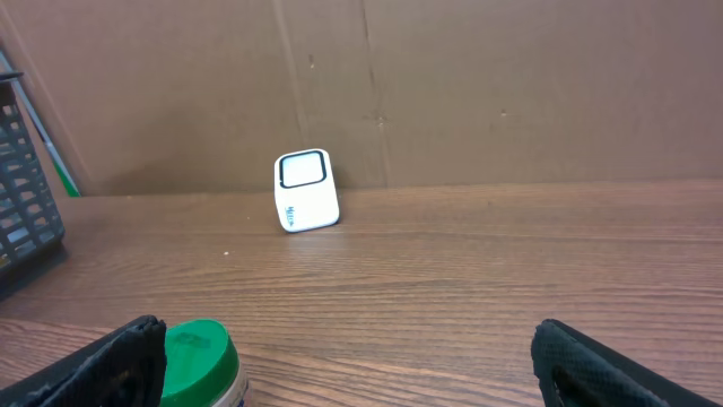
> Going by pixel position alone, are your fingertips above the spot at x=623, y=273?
no
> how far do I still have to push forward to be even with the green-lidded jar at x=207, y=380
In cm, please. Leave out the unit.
8.6
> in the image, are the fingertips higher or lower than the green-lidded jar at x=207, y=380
higher
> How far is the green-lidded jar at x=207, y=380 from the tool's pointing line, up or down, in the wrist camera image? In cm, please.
down 12.2
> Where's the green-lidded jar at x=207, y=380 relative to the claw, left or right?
left
